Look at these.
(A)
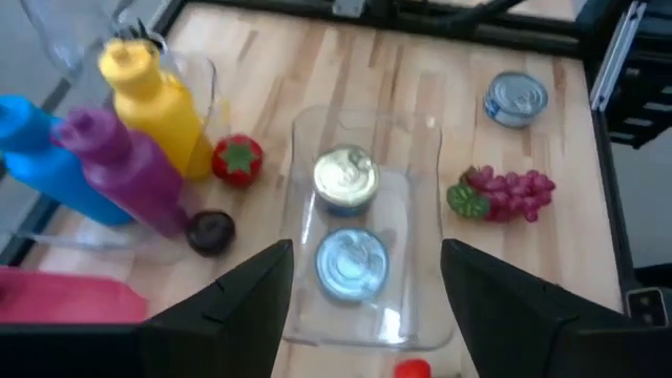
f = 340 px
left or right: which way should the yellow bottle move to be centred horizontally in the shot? Right.
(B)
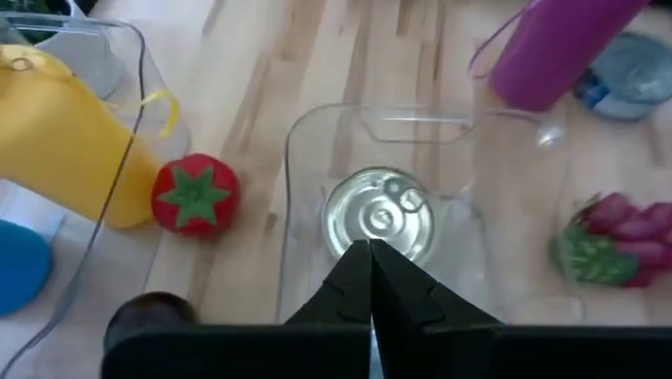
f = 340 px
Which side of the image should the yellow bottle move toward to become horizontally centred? Right.
